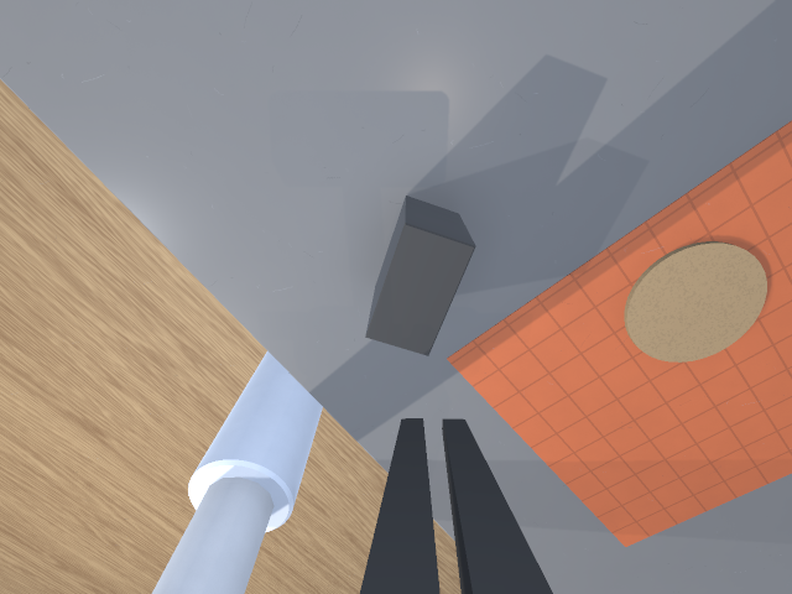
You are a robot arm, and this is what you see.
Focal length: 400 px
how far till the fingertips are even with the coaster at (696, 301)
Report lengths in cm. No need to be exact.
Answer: About 16 centimetres along the axis.
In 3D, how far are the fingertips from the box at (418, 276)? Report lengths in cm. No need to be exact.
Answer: approx 9 centimetres
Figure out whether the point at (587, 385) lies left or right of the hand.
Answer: Right, I think.
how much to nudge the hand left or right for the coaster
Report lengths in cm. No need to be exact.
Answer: Probably 19 centimetres to the right.
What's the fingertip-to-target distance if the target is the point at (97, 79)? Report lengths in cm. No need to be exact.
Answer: My estimate: 27 centimetres.
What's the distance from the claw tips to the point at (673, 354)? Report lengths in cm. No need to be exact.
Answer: Looks like 26 centimetres.
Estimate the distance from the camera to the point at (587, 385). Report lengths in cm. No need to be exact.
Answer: Estimated at 31 centimetres.
